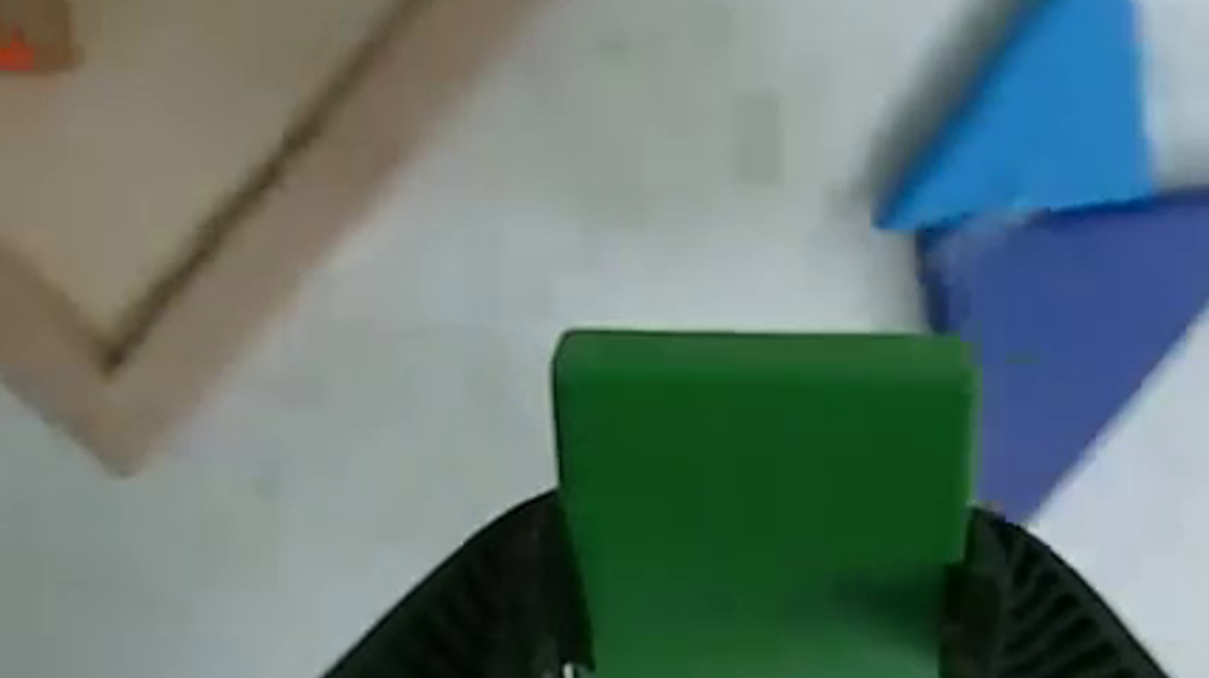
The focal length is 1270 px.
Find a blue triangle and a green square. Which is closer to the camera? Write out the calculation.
Blue triangle: pixel (1046, 137), depth ≈ 15.2 cm
Green square: pixel (764, 490), depth ≈ 11.9 cm
Compare the depths: 11.9 < 15.2
Closer to the camera: green square
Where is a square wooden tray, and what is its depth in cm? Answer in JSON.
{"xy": [103, 221], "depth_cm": 15.7}
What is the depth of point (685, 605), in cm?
12.4
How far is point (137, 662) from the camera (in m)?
0.17
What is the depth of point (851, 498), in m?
0.12
